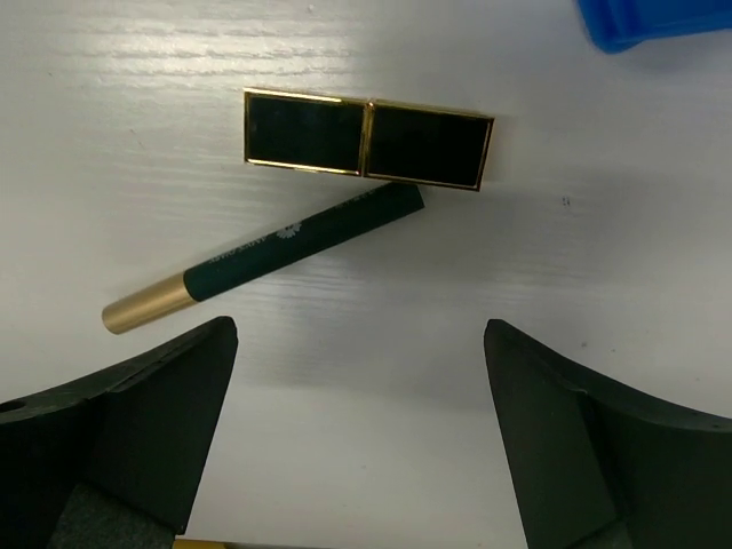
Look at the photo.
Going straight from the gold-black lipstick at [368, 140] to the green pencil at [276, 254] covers 54mm.
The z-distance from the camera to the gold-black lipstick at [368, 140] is 134mm.
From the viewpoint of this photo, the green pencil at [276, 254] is 161mm away.
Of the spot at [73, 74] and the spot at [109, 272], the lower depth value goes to the spot at [73, 74].
